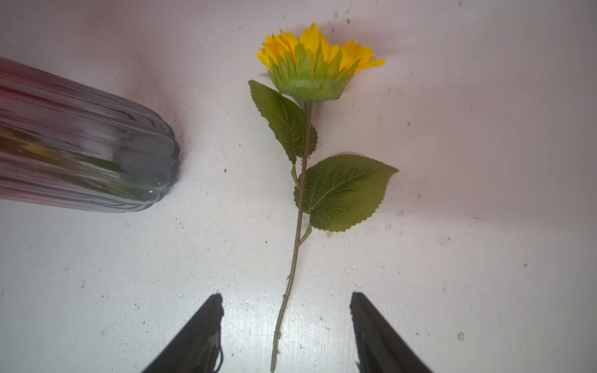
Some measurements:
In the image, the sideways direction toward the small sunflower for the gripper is right.
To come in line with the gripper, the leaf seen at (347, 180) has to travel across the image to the left.
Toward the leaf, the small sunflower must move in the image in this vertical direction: down.
